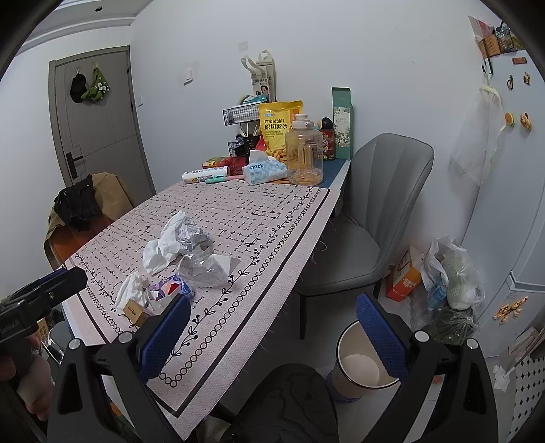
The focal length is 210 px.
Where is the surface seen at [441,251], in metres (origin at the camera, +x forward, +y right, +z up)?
(0.807, 0.861, -0.090)

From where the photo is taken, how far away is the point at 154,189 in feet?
6.342

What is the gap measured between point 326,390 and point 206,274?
1.077 ft

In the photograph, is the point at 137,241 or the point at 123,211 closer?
the point at 137,241

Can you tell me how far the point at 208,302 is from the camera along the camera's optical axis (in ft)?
1.005

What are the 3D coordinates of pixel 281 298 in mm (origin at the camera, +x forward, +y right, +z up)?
(309, 14, -97)

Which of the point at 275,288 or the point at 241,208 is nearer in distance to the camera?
the point at 275,288

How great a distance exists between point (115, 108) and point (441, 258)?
2655 mm

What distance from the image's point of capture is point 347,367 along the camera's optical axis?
0.624 meters

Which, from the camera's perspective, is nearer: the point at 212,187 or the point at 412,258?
the point at 212,187

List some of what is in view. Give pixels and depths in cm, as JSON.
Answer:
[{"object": "grey chair", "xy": [375, 204], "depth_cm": 84.7}, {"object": "white bin", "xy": [361, 361], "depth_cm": 62.6}]

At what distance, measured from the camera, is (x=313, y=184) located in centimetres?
65.8

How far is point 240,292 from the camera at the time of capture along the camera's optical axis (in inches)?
12.62

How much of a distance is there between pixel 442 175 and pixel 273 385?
3.640ft

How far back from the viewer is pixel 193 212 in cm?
57.6

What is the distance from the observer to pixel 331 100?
0.846 m

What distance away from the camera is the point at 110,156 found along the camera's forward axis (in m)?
1.391

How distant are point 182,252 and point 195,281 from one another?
9.7 centimetres
